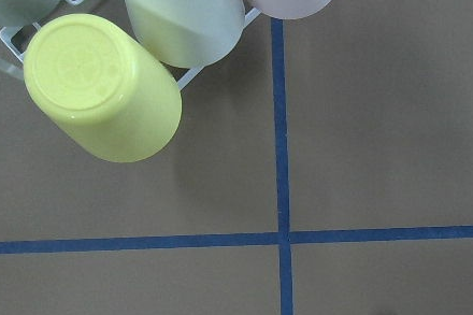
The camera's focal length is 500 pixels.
(1) how wide the cup at [106, 91] is?
Solution: Roughly 6 cm.
(2) Determine the length of the cup at [106, 91].
Solution: Estimated 9 cm.
